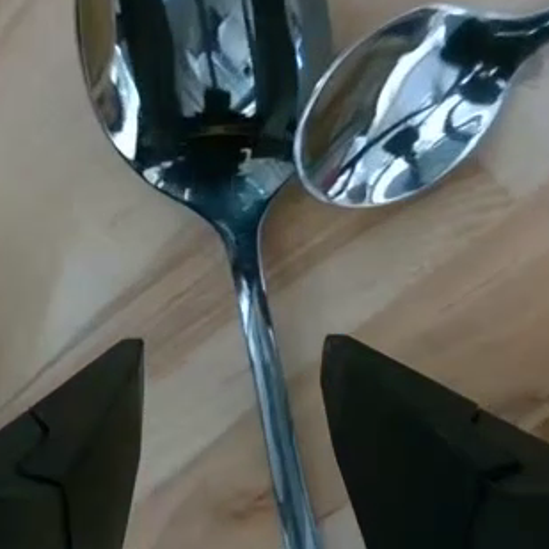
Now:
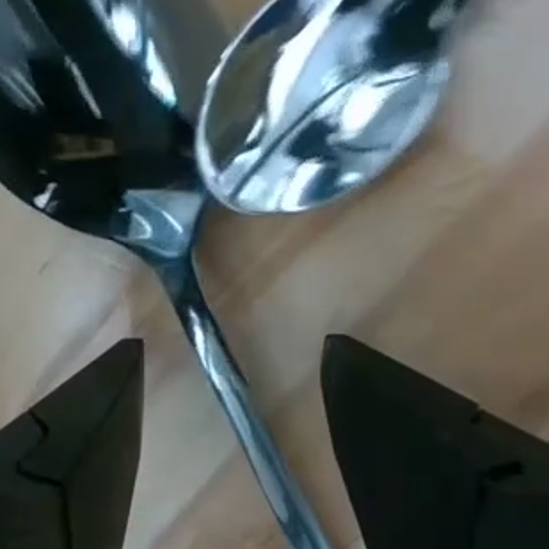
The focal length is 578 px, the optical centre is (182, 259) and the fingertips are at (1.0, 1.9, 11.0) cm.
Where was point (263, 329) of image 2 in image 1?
[296, 307]
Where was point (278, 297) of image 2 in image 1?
[313, 282]
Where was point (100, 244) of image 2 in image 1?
[172, 209]
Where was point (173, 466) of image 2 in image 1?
[185, 421]
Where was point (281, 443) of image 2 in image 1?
[292, 410]
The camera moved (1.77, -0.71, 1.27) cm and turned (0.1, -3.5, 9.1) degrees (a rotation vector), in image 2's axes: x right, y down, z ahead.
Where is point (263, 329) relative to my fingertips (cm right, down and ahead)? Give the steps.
Same point in image 1: (296, 307)
Lens distortion: small
Corrected for the turn = (296, 307) rotated by (-0.1, 3.5, -9.1) degrees = (339, 287)
Shift in x = 339 - 263 = 76 px
Pixels from centre = 339 - 182 = 157 px
Depth = (focal length * move right - pixels from centre * move ahead) / shift = (578 * 1.77 - 157 * 1.27) / 76 = (1023.06 - 199.39) / 76 = 823.67 / 76 = 10.8 cm
Right of the camera = (x - centre x) * depth / focal length = (263 - 182) * 10.8 / 578 = 1.5 cm
Down from the camera = (y - centre y) * depth / focal length = (329 - 259) * 10.8 / 578 = 1.3 cm
From the fingertips = (right, down, depth) - fingertips = (1.5, 1.3, 10.8) - (1.0, 1.9, 11.0) = (0.5, -0.6, -0.2) cm
Between the fingers? yes
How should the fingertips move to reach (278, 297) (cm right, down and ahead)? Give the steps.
Same point in image 1: (313, 282)
Lens distortion: small
Corrected for the turn = (313, 282) rotated by (-0.1, 3.5, -9.1) degrees = (353, 259)
Shift in x = 353 - 278 = 75 px
Pixels from centre = 353 - 182 = 171 px
Depth = (focal length * move right - pixels from centre * move ahead) / shift = (578 * 1.77 - 171 * 1.27) / 75 = (1023.06 - 217.17) / 75 = 805.89 / 75 = 10.7 cm
Right of the camera = (x - centre x) * depth / focal length = (278 - 182) * 10.7 / 578 = 1.8 cm
Down from the camera = (y - centre y) * depth / focal length = (297 - 259) * 10.7 / 578 = 0.7 cm
From the fingertips = (right, down, depth) - fingertips = (1.8, 0.7, 10.7) - (1.0, 1.9, 11.0) = (0.8, -1.2, -0.3) cm
Between the fingers? maybe
